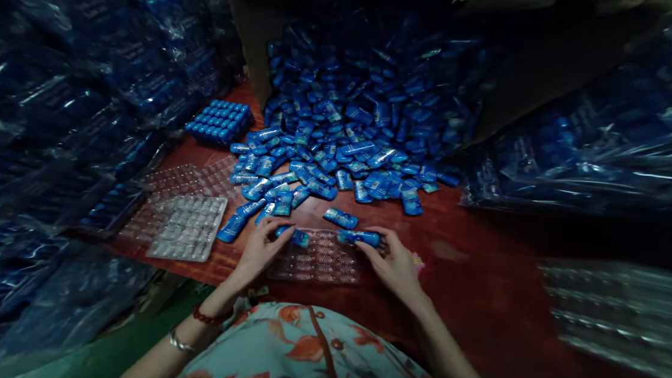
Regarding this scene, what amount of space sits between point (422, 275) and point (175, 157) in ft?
2.211

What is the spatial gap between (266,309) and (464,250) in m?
0.395

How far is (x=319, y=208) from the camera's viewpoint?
438mm

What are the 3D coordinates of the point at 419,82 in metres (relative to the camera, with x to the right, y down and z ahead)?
(0.170, -0.297, 0.416)

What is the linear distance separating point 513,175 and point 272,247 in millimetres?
416

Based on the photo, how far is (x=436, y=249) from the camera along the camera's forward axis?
0.441 m

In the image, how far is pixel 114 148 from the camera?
12.02 inches

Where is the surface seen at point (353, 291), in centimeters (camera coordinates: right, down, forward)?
(2.5, 24.8, 38.4)

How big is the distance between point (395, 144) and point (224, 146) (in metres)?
0.437

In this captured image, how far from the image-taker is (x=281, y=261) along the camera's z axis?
377 mm

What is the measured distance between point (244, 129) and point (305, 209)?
34.7 centimetres

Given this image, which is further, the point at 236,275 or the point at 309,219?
the point at 309,219

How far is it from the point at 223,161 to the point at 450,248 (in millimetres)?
569

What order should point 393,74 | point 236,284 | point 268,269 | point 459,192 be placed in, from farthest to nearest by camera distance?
point 459,192
point 393,74
point 268,269
point 236,284

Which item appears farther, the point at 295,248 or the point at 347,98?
the point at 347,98

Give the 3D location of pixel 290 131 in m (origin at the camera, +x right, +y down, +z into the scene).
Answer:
(-0.120, -0.198, 0.461)

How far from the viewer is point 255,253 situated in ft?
0.939

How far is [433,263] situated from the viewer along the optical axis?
433 mm

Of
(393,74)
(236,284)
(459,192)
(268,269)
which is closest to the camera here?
(236,284)

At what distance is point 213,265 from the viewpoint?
0.353m

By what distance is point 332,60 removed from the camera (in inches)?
16.78

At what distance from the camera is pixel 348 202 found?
45.8 cm

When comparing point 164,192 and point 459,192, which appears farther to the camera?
point 459,192
